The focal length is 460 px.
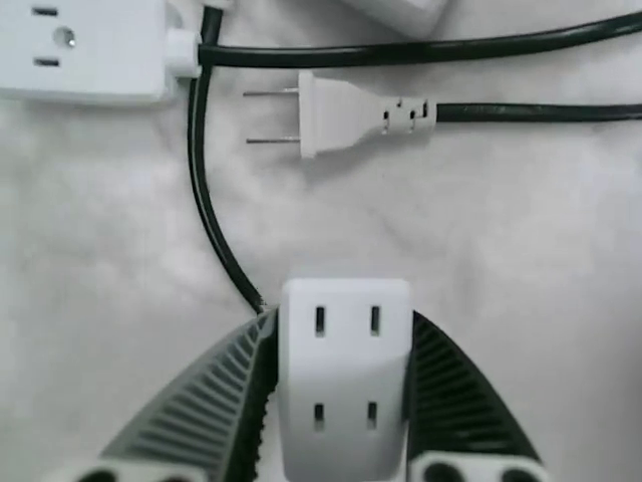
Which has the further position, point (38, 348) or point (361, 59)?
point (38, 348)

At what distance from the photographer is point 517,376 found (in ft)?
0.469

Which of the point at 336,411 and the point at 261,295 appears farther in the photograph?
the point at 261,295

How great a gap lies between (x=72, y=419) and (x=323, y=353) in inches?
4.12

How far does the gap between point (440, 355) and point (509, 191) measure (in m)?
0.054

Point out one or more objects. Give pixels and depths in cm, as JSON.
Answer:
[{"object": "outlet block", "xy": [343, 422], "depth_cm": 10.4}]

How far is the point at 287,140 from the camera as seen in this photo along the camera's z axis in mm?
128

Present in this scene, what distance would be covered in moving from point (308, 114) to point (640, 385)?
13.1 cm

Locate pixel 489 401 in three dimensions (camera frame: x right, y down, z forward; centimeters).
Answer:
(3.5, 3.2, 9.0)

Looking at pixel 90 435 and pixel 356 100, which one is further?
pixel 90 435

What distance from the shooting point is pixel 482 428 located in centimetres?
8.4

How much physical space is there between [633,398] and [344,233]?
0.346 feet

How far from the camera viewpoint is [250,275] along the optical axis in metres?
0.139

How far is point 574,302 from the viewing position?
136 mm

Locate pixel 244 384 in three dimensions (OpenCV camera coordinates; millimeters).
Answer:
(-14, 31, 96)

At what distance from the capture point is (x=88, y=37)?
0.115 metres

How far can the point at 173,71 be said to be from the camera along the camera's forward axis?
0.397 feet

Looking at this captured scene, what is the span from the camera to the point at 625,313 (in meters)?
0.136
